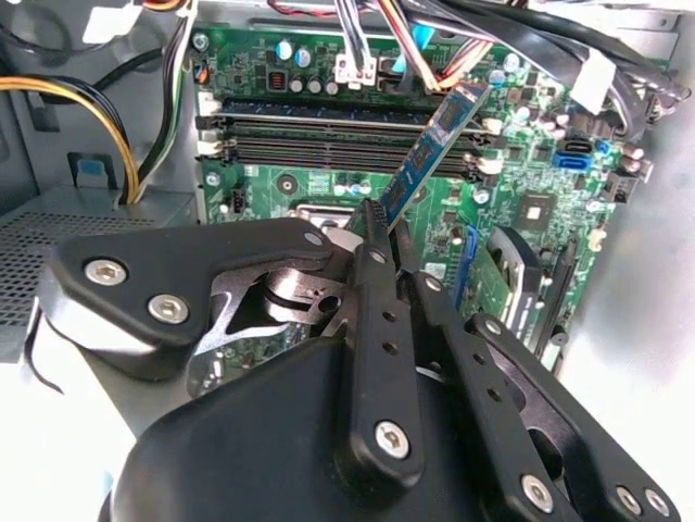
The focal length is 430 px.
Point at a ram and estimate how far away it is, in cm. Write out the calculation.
Pixel: (437, 147)
Edges: (384, 210), (476, 83)
Apparent size = √((476 − 384)² + (210 − 83)²) = 157 px
True size ≈ 5.6 cm
Distance = focal length × true size ÷ apparent size = 430 × 5.6 ÷ 157 = 15.3 cm
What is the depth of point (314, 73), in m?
0.218
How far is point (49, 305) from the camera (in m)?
0.071
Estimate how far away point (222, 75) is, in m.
0.222
